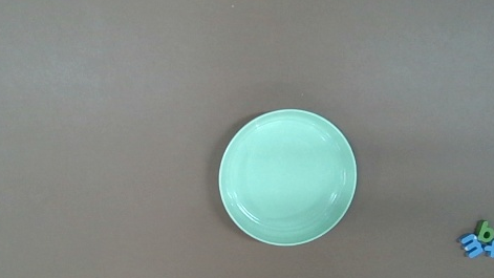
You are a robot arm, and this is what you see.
**Question:** Quick check: width of the green plate? A rough figure will do. Answer in a sentence.
**Answer:** The green plate measures 20 centimetres across.

**Question:** If I'm looking through this camera, how far away is the green plate? A rough figure will do. Answer in a sentence.
**Answer:** The depth of the green plate is 61 centimetres.

